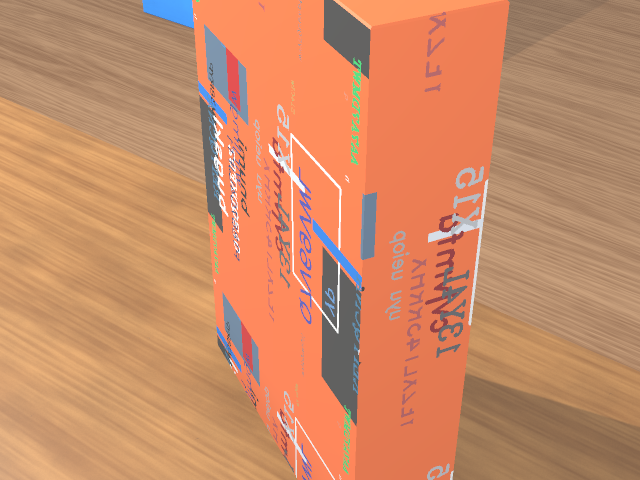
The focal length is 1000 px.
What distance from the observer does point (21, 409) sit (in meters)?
0.596

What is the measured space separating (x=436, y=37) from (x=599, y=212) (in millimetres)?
1694

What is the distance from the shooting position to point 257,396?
1.921 ft

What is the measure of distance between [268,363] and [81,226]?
26.4 centimetres

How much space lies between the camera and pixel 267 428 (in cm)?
58.3

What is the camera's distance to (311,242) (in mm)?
438

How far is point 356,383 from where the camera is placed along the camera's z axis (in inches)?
16.97

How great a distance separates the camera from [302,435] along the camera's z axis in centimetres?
52.3

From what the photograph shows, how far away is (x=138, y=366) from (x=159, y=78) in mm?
1880

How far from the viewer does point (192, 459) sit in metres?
0.565

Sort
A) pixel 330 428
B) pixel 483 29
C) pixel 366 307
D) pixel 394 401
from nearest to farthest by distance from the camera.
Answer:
pixel 483 29 < pixel 366 307 < pixel 394 401 < pixel 330 428

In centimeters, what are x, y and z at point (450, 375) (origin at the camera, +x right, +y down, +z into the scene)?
(5.9, 6.1, 45.5)

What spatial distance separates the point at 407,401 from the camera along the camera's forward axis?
0.451 meters

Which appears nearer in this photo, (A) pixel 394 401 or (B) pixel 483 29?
(B) pixel 483 29

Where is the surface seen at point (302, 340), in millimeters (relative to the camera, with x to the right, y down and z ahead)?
(-8, 48, 483)

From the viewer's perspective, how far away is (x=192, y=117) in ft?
7.445

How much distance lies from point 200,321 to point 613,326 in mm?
1178

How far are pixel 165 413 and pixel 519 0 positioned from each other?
2.451 meters

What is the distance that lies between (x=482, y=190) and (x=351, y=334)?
0.082m

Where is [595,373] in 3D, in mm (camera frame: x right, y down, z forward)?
(171, 83, 623)

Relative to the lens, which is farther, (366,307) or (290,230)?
(290,230)

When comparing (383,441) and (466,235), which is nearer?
(466,235)

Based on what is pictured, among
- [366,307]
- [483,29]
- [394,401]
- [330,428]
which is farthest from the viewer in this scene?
[330,428]
